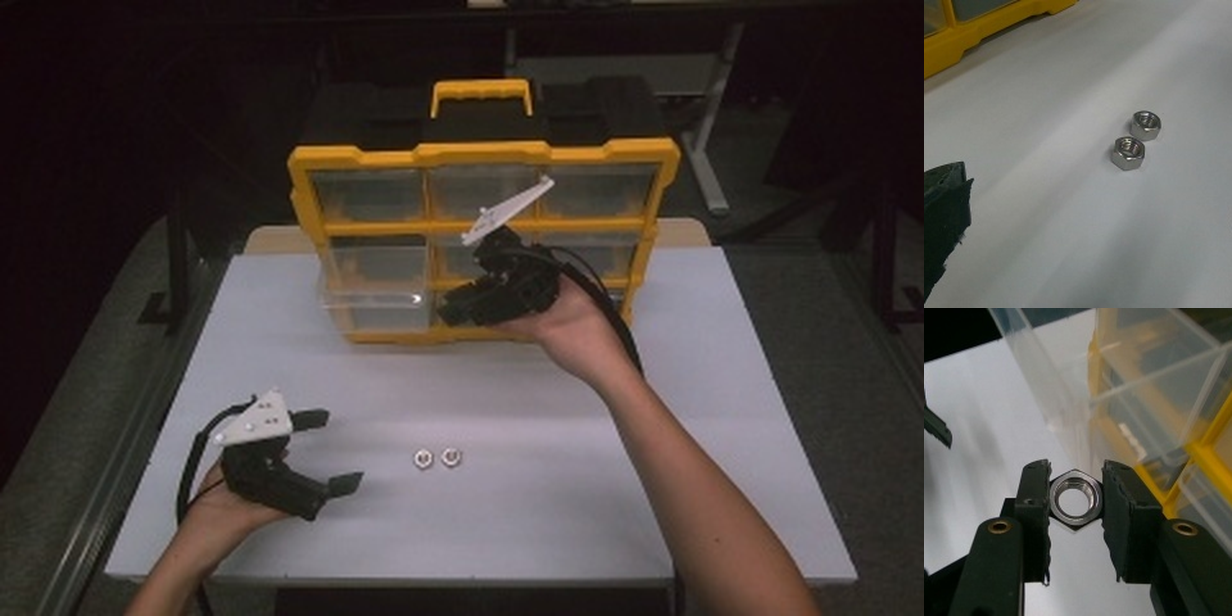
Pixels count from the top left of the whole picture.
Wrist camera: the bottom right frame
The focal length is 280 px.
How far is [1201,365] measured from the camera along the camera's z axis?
122 millimetres

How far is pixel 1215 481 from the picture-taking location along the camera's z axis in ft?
0.60

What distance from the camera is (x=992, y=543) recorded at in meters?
0.06

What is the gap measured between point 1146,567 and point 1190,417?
105mm

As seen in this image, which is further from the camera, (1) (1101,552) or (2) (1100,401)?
(1) (1101,552)

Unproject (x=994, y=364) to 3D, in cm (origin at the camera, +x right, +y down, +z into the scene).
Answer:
(-12.9, -15.1, 41.6)

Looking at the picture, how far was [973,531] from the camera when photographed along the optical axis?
0.28 metres

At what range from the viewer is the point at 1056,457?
333 mm

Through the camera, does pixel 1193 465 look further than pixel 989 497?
No

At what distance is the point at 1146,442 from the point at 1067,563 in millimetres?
162

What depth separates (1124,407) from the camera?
0.408ft

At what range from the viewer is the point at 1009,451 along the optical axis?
33.6 cm

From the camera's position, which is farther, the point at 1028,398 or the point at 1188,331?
the point at 1028,398

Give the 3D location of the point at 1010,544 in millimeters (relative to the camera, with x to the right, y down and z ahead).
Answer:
(-15, 19, 61)

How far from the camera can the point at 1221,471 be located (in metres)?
0.18

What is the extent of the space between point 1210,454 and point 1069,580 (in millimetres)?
166

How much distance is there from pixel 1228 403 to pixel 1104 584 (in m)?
0.19
